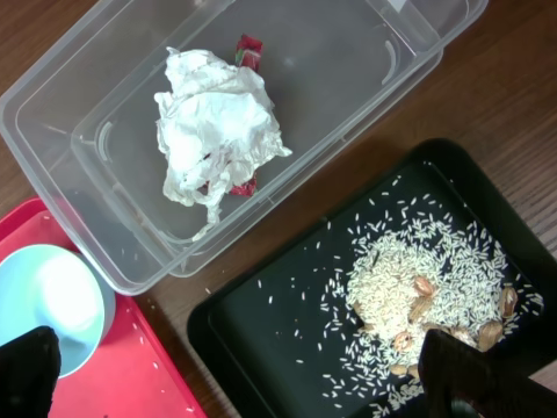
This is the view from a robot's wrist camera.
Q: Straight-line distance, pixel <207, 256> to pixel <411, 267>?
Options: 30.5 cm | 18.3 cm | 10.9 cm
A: 18.3 cm
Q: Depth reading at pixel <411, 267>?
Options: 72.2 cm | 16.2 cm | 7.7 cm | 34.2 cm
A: 34.2 cm
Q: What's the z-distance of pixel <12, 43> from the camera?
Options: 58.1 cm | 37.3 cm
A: 37.3 cm
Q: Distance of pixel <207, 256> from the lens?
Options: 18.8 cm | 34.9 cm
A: 34.9 cm
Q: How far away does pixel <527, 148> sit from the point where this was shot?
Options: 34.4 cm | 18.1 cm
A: 34.4 cm
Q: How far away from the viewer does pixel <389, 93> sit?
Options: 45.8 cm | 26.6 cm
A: 26.6 cm
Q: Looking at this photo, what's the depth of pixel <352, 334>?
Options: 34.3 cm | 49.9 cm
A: 34.3 cm
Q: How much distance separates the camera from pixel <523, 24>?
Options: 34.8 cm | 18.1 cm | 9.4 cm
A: 34.8 cm
